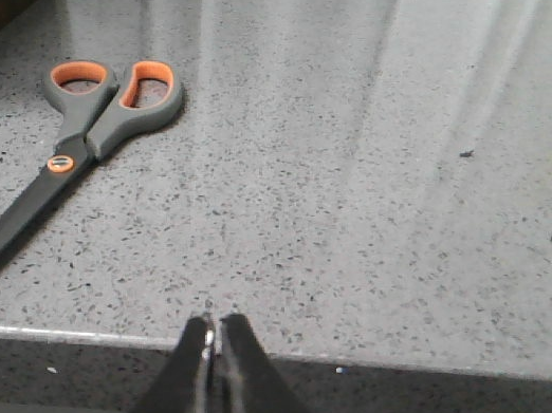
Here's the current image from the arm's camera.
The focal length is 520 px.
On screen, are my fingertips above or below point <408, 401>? Above
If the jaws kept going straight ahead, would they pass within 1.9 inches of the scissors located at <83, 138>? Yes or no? No
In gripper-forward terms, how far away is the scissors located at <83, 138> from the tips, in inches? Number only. 5.6
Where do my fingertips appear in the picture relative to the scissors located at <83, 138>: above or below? Below
